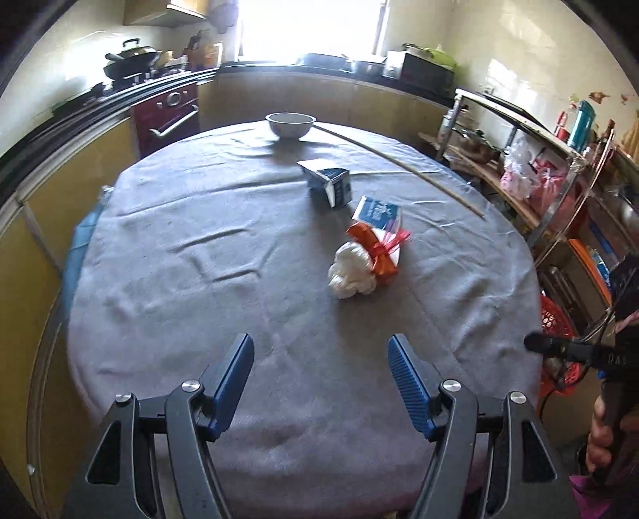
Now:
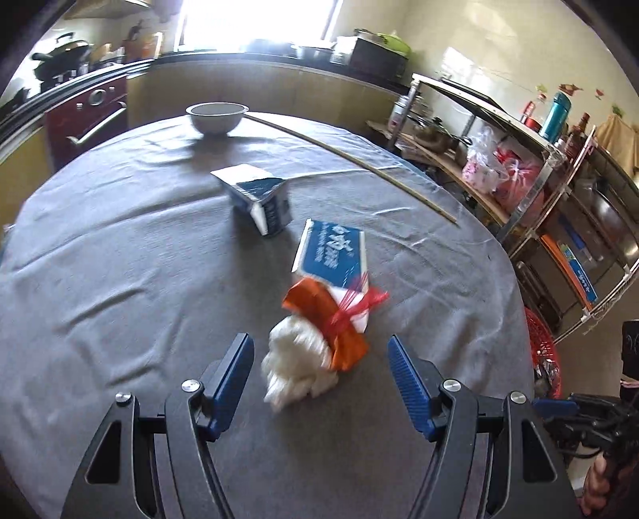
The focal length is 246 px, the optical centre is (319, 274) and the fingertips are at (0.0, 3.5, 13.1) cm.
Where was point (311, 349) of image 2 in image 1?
[360, 256]
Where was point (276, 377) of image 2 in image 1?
[337, 275]
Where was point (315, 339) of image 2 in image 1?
[363, 252]
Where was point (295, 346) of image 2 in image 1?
[351, 254]
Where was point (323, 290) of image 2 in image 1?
[369, 229]
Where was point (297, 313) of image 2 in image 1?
[353, 239]
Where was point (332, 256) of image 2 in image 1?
[377, 214]
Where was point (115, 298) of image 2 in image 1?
[223, 233]
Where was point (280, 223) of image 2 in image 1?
[344, 200]
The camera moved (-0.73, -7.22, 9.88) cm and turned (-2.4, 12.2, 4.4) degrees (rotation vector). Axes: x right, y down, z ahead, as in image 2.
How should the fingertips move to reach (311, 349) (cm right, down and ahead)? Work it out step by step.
In image 1: (360, 256)
Lens distortion: small
Corrected for the turn = (360, 256) rotated by (2.4, -12.2, -4.4) degrees = (305, 245)
Disparity in y = 245 - 349 = -104 px
Pixels from centre = 245 - 274 = -29 px
Depth = (focal length * move down - pixels from centre * move ahead) / disparity = (246 * (-7.22) - (-29) * 9.88) / (-104) = (-1776.12 - (-286.52)) / (-104) = -1489.6 / (-104) = 14.3 cm
Right of the camera ≈ -0.4 cm
Down from the camera ≈ 4.5 cm
Offset = (right, down, depth) - fingertips = (-0.4, 4.5, 14.3) - (0.0, 3.5, 13.1) = (-0.4, 1.0, 1.2) cm
Between the fingers? maybe
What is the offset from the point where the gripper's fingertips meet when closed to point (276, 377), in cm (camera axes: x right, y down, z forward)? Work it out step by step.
In image 1: (337, 275)
Lens distortion: small
Corrected for the turn = (337, 275) rotated by (2.4, -12.2, -4.4) degrees = (284, 265)
Disparity in y = 265 - 377 = -112 px
Pixels from centre = 265 - 274 = -9 px
Depth = (focal length * move down - pixels from centre * move ahead) / disparity = (246 * (-7.22) - (-9) * 9.88) / (-112) = (-1776.12 - (-88.92)) / (-112) = -1687.2 / (-112) = 15.1 cm
Right of the camera ≈ -2.8 cm
Down from the camera ≈ 6.8 cm
Offset = (right, down, depth) - fingertips = (-2.8, 6.8, 15.1) - (0.0, 3.5, 13.1) = (-2.8, 3.3, 2.0) cm
Between the fingers? no
